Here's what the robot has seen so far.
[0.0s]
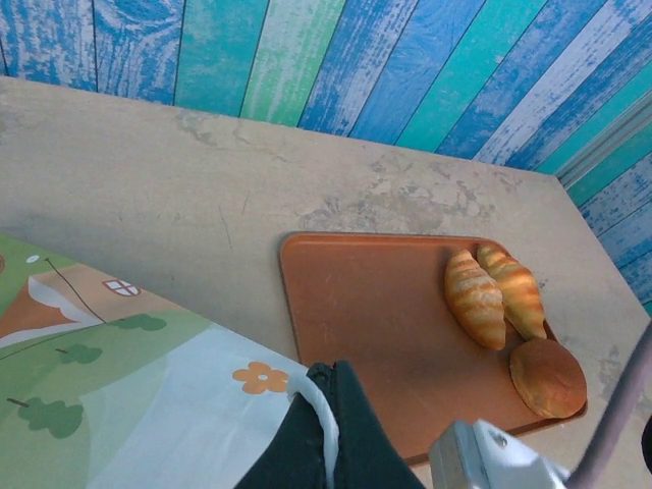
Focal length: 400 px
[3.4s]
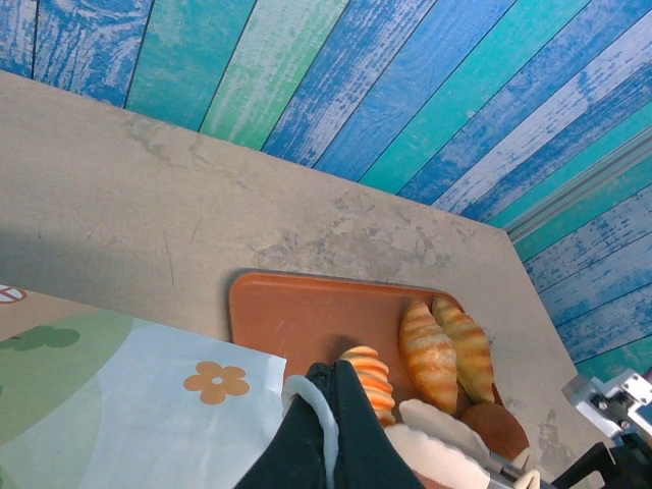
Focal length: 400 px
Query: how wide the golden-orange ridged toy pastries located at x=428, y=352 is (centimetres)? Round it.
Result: 6 cm
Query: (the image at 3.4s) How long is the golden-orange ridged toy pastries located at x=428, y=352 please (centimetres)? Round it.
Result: 13 cm
